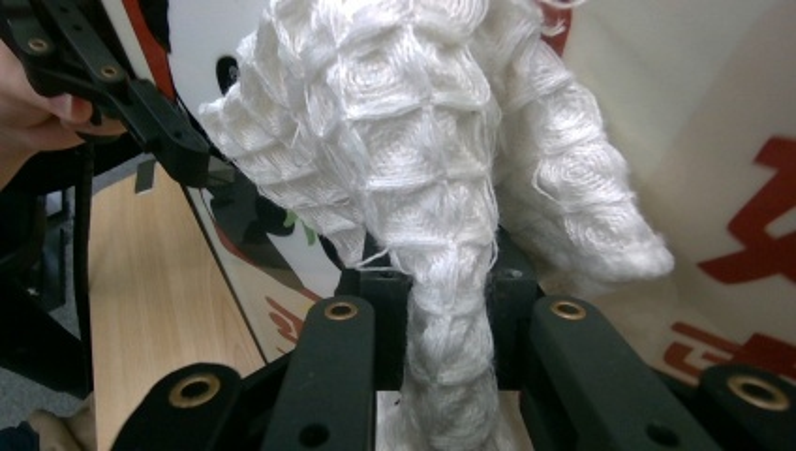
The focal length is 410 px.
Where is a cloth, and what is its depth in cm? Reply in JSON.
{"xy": [451, 311], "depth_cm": 7.5}
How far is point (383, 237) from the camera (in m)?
0.077
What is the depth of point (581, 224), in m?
0.082
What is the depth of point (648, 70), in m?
0.070
